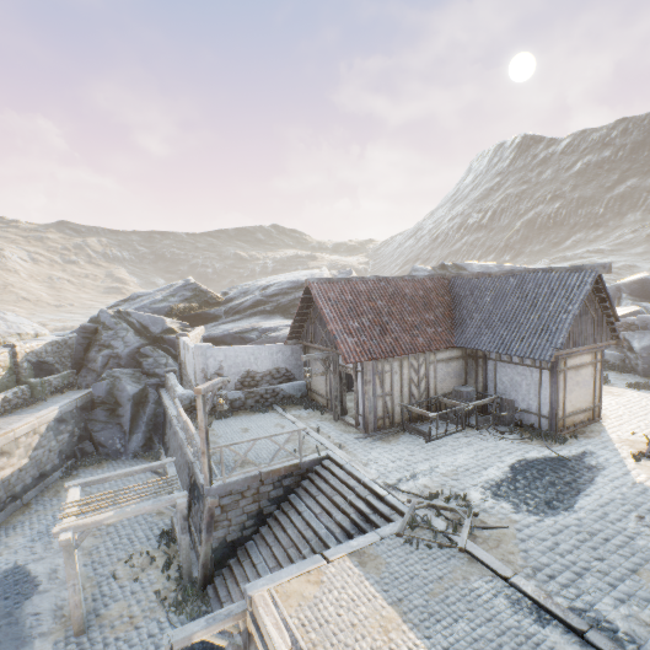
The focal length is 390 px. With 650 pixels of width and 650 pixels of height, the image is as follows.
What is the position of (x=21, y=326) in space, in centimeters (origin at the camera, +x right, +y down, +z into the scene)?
(-2256, 17, 3096)

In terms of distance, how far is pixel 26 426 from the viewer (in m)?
18.6

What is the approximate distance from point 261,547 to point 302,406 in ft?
25.3

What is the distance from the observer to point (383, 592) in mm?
7260

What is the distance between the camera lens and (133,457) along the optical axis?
72.5 ft

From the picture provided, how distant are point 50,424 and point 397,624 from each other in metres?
20.2

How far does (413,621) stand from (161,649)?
7430 mm

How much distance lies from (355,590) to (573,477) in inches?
292

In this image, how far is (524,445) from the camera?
42.9 ft

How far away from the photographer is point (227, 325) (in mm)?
31246

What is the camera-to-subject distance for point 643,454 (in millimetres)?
11643

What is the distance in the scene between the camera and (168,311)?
104ft

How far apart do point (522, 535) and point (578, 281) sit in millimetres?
9315

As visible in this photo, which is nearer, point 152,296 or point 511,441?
point 511,441

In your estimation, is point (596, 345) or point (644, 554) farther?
point (596, 345)

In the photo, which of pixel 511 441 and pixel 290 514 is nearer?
pixel 290 514

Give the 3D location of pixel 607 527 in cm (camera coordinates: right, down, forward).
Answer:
(650, 467, 851)

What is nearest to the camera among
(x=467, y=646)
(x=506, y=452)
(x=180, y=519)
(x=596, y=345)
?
(x=467, y=646)

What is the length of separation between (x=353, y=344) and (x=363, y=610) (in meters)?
8.92

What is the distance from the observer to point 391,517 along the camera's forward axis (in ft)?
32.2

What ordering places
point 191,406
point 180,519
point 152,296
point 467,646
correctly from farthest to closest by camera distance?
1. point 152,296
2. point 191,406
3. point 180,519
4. point 467,646

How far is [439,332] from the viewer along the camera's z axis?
54.5 feet

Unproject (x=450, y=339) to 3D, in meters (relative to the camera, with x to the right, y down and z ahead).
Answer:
(5.40, 0.66, 16.53)
